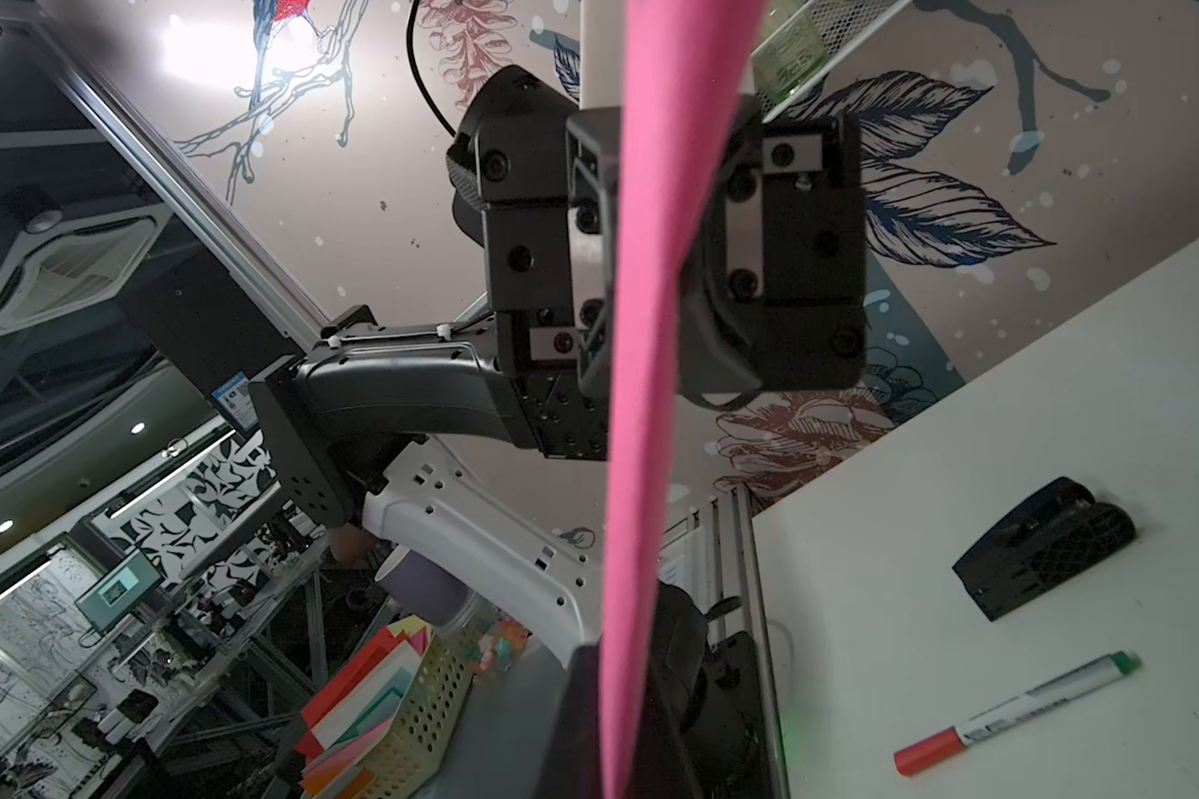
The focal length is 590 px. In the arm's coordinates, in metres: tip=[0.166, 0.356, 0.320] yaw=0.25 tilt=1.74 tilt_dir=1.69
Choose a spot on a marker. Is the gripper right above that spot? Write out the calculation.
Marker: at (1019, 715)
Going straight down, the gripper lands: below the picture
Gap right in the picture ≈ 0.065 m
Gap up in the picture ≈ 0.204 m
Picture right, in the arm's axes = (cos(yaw), sin(yaw)) = (cos(0.25), sin(0.25)) = (0.969, 0.247)
Picture up, in the arm's axes = (-sin(yaw), cos(yaw)) = (-0.247, 0.969)
Move = gap right × picture right + gap up × picture up = 0.065 × (0.969, 0.247) + 0.204 × (-0.247, 0.969) = (0.013, 0.214) m
Target = tip + move = (0.166, 0.356) + (0.013, 0.214) = (0.179, 0.570) m
Length of the move = √(0.013² + 0.214²) = 0.214 m
Lined up (within 0.02 m)? 0.214 ≥ 0.02, so no
